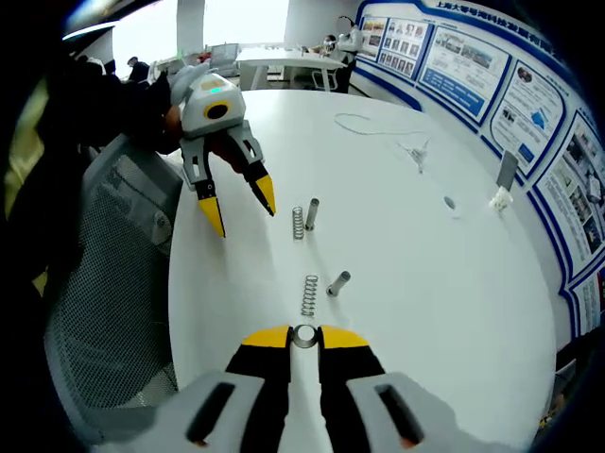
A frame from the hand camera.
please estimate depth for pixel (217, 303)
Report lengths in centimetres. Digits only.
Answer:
22.6
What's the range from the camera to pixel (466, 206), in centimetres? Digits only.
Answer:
41.9
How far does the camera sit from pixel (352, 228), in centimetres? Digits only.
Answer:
31.7
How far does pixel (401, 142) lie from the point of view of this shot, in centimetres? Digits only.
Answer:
53.4
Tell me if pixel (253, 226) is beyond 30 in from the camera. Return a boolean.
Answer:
false
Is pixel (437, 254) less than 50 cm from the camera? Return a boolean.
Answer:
true
